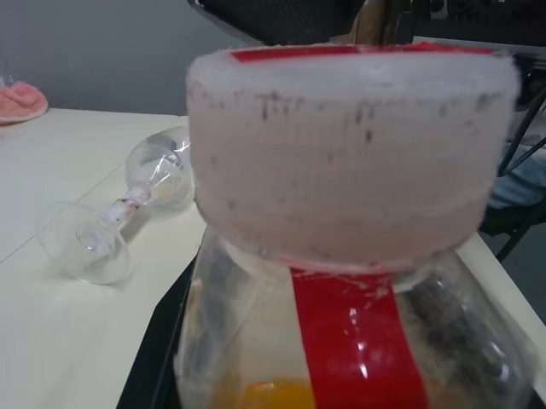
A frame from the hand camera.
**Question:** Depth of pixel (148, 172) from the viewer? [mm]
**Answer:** About 305mm

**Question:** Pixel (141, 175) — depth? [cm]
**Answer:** About 30.5cm

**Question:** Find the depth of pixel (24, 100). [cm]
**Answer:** About 59.2cm

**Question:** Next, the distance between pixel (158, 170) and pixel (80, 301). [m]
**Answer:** About 0.127m

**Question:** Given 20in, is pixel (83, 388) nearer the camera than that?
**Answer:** Yes

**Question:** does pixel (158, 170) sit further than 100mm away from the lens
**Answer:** Yes

